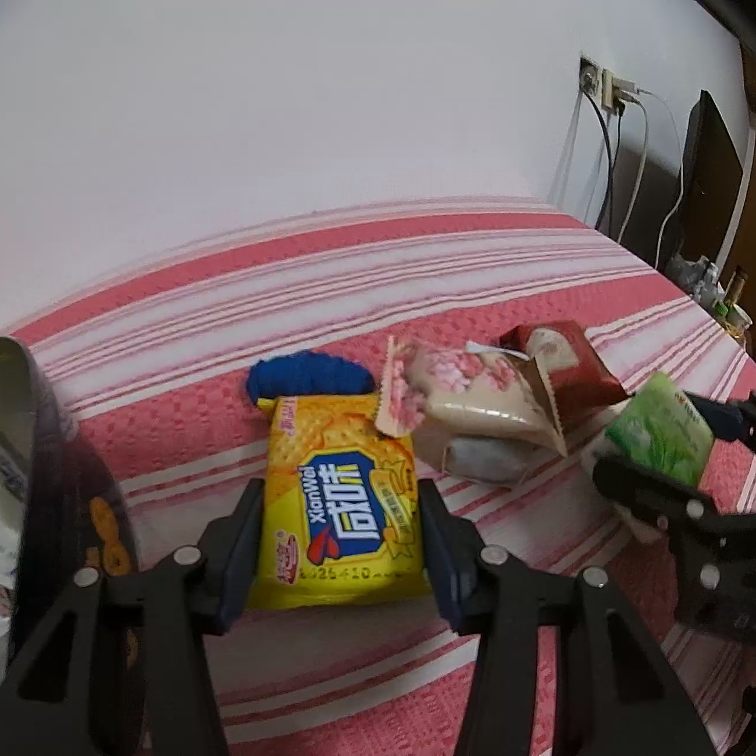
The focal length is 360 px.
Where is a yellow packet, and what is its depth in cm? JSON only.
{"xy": [342, 531], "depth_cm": 9.0}
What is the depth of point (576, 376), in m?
0.149
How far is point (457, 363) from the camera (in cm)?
12.6
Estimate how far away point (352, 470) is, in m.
0.102
